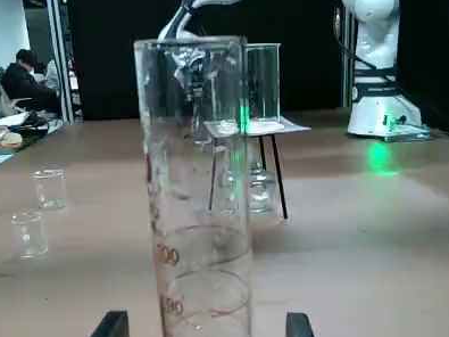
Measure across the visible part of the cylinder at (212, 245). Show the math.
Physical size ≈ 3.0 cm
Edge pixels: (152, 249), (250, 244)
Size in pixels = √((250 − 152)² + (249 − 244)²) = 98 px
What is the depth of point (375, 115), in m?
1.182
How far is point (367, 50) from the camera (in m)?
1.169
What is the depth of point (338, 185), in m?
0.796
